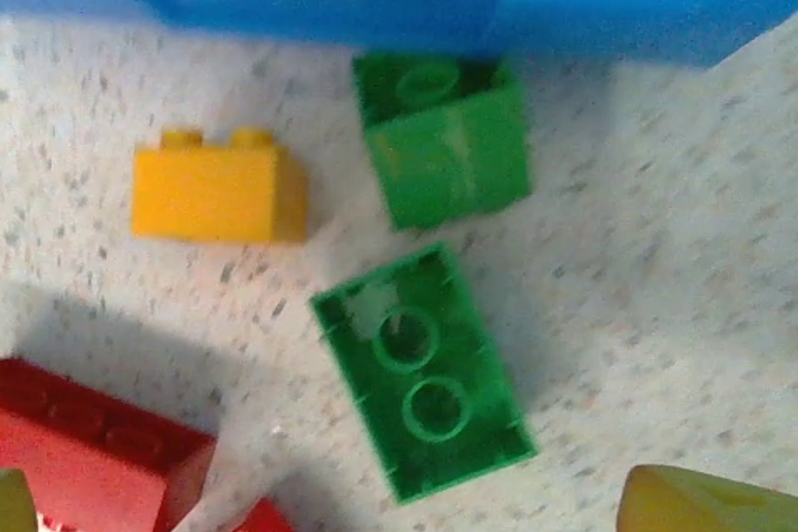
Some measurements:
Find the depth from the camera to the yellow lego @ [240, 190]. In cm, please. 13.4
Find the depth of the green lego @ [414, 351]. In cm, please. 14.2
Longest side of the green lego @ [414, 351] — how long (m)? 0.048
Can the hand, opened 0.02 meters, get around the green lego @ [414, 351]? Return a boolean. false
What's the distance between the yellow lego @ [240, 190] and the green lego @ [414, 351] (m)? 0.051
